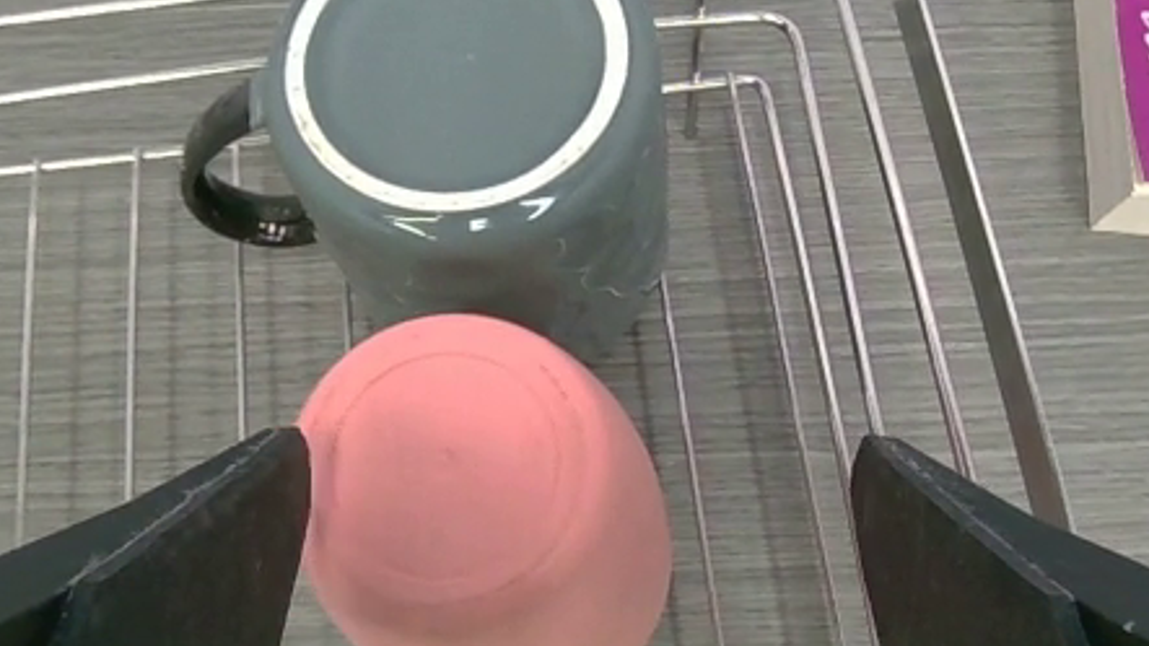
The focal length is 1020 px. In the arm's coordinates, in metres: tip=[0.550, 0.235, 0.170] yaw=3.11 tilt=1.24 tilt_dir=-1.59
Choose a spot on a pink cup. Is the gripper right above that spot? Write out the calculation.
Pink cup: at (488, 512)
Where the gripper would land: (579, 478)
Gap right in the image ≈ -0.014 m
Gap up in the image ≈ -0.005 m
Image right, in the arm's axes = (cos(yaw), sin(yaw)) = (cos(3.11), sin(3.11)) = (-1.000, 0.032)
Image up, in the arm's axes = (-sin(yaw), cos(yaw)) = (-0.032, -1.000)
Move = gap right × image right + gap up × image up = -0.014 × (-1.000, 0.032) + (-0.005) × (-0.032, -1.000) = (0.014, 0.005) m
New position = tip + move = (0.550, 0.235) + (0.014, 0.005) = (0.564, 0.240) m
Length of the move = √(0.014² + 0.005²) = 0.015 m
Lined up (within 0.02 m)? 0.015 < 0.02, so yes
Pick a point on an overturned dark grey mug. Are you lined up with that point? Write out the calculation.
Overturned dark grey mug: at (468, 110)
Where the gripper would land: (579, 478)
Gap right in the image ≈ -0.023 m
Gap up in the image ≈ 0.078 m
Image right, in the arm's axes = (cos(yaw), sin(yaw)) = (cos(3.11), sin(3.11)) = (-1.000, 0.032)
Image up, in the arm's axes = (-sin(yaw), cos(yaw)) = (-0.032, -1.000)
Move = gap right × image right + gap up × image up = -0.023 × (-1.000, 0.032) + 0.078 × (-0.032, -1.000) = (0.021, -0.079) m
New position = tip + move = (0.550, 0.235) + (0.021, -0.079) = (0.571, 0.156) m
Length of the move = √(0.021² + (-0.079)²) = 0.082 m
Lined up (within 0.02 m)? 0.082 ≥ 0.02, so no
